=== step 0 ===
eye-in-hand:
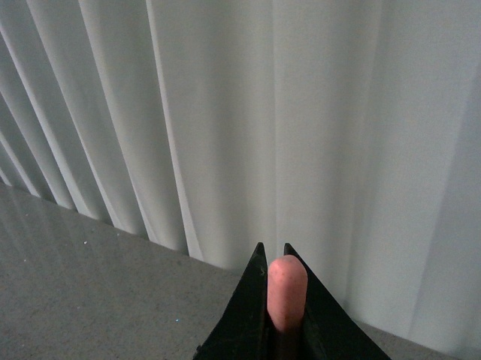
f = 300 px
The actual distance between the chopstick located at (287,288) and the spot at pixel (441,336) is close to 48.4 cm.
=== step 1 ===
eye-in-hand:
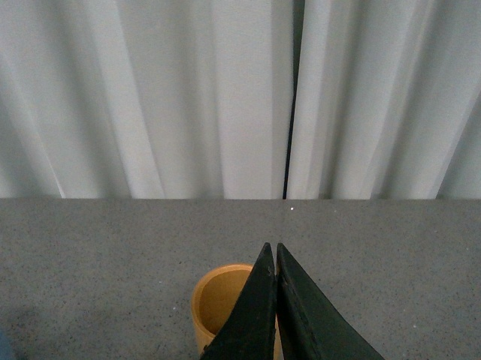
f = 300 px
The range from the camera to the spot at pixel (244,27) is 43.0 cm.
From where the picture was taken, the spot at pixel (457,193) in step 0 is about 30.6 cm away.
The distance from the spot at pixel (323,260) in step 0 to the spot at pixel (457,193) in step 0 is 22.3 cm.
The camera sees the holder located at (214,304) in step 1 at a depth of 28.9 cm.
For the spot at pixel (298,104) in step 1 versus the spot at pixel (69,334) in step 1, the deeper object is the spot at pixel (298,104) in step 1.
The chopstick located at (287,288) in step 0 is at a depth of 7.1 cm.
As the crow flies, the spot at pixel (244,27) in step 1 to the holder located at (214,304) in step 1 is 37.2 cm.
